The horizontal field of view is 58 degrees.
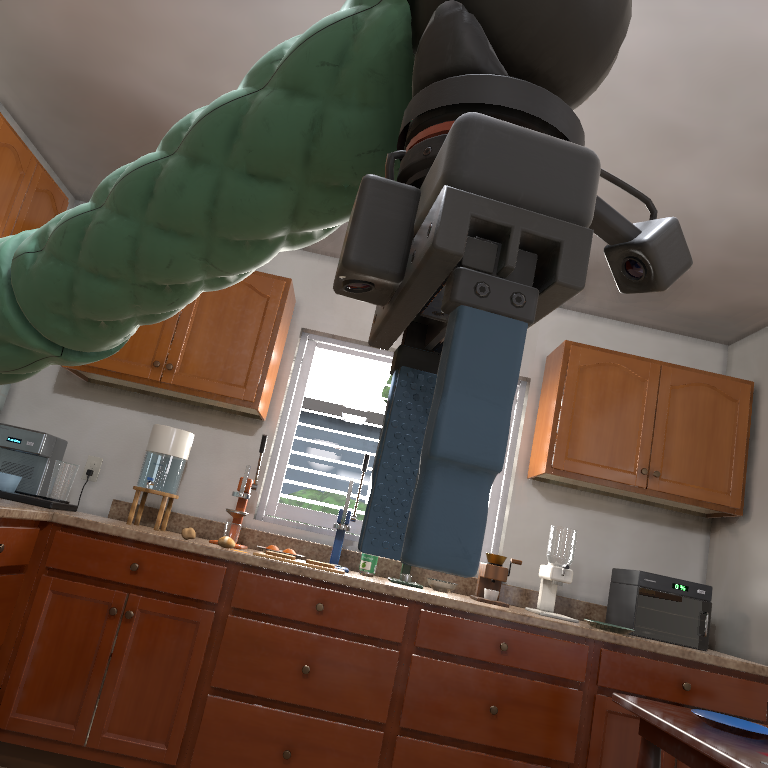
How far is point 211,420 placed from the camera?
132.66 inches

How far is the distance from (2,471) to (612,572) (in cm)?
274.4

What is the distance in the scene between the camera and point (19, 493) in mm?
2956

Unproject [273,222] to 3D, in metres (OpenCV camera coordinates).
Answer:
(-0.053, -0.078, 0.333)

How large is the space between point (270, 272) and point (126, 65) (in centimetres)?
133.0

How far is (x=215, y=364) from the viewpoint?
3107mm

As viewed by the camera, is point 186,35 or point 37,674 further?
point 37,674

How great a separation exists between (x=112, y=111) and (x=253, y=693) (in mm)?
2275

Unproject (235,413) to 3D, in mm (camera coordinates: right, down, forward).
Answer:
(-727, 145, 3374)

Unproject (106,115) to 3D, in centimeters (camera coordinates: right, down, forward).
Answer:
(-109.5, -105.9, 271.7)

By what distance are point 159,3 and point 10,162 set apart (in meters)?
0.810

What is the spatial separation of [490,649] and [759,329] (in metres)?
2.053

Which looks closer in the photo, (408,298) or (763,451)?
(408,298)

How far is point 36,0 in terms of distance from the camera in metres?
2.148

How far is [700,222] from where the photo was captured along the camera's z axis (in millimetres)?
2565

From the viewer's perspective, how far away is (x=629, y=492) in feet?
10.735

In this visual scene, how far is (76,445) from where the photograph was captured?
330.2 cm

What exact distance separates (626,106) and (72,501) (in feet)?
9.346

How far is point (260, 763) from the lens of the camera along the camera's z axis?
8.119 feet

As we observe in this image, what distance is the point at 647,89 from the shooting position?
196.6cm

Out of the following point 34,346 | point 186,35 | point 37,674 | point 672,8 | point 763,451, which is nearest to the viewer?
point 34,346

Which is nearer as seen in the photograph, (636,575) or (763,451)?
(636,575)

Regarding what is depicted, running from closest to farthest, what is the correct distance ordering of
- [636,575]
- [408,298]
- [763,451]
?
[408,298] → [636,575] → [763,451]
